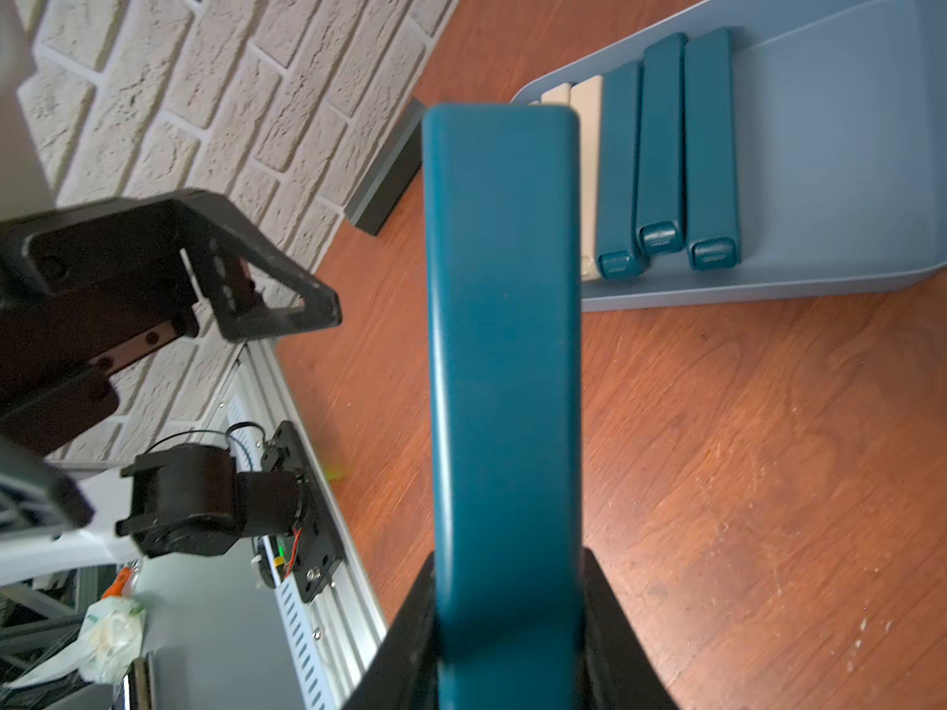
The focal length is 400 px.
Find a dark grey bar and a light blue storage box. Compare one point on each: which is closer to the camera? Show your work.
Dark grey bar: at (391, 173), depth ≈ 47.5 cm
Light blue storage box: at (859, 155), depth ≈ 22.2 cm
Depths: 22.2 < 47.5
Answer: light blue storage box
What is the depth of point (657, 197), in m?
0.25
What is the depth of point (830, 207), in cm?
22.5
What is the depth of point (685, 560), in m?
0.23
